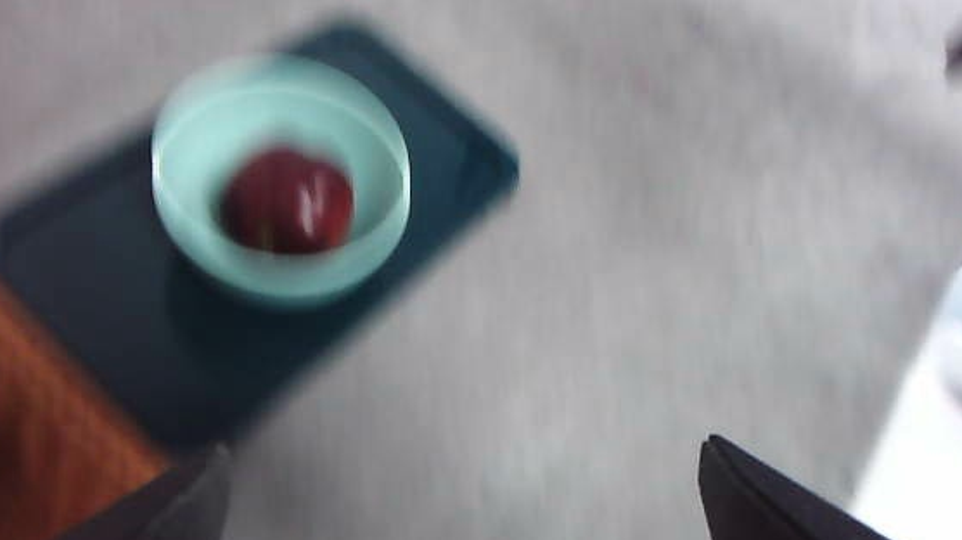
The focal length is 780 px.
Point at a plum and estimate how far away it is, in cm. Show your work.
Pixel: (288, 199)
Edge pixels: (227, 188), (351, 215)
Apparent size = sqrt((351 - 227)^2 + (215 - 188)^2) = 127 px
Actual size: about 6.2 cm
Distance from the camera = focal length * actual size / apparent size = 780 * 6.2 / 127 = 38.1 cm
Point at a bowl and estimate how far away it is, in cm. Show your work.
Pixel: (196, 146)
Edge pixels: (153, 180), (409, 180)
Apparent size = 409 - 153 = 256 px
Actual size: about 11.9 cm
Distance from the camera = focal length * actual size / apparent size = 780 * 11.9 / 256 = 36.3 cm
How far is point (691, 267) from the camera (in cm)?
49.1
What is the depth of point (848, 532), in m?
0.09
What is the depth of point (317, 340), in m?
0.40
